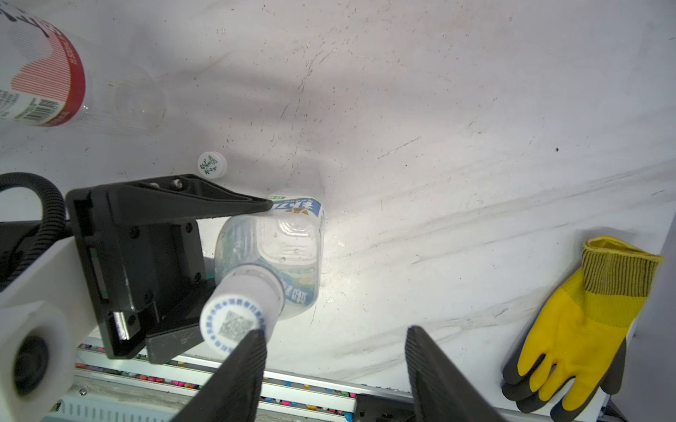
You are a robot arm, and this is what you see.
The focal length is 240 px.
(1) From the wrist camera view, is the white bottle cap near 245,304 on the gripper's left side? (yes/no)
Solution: Yes
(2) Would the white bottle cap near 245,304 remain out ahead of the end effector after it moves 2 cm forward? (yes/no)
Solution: No
